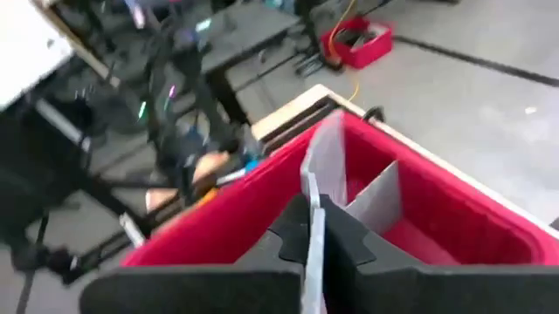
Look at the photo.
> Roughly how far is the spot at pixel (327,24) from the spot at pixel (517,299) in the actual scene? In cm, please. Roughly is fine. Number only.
324
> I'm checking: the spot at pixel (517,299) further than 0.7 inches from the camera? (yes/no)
Yes.
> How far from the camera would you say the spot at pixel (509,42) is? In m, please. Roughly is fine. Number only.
2.11
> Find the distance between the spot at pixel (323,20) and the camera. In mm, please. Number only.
3039
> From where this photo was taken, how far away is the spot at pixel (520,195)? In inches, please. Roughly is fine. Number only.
53
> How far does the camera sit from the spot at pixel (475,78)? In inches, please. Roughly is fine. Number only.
78
